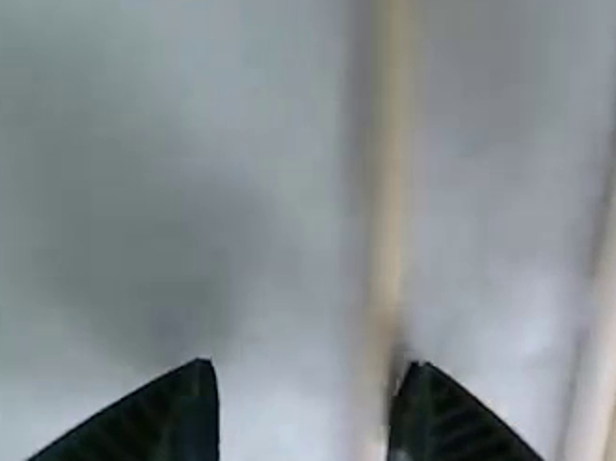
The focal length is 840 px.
Which is farther out, pixel (166, 435) or pixel (38, 290)? Answer in JSON.

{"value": "pixel (38, 290)"}

If you stretched a string from pixel (399, 105) straight to pixel (166, 435), how long would it be? [millimetres] Roughly is fine. Answer in JSON.

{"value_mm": 63}

depth of pixel (291, 80)
[millimetres] Roughly is fine. Answer in JSON.

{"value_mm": 131}

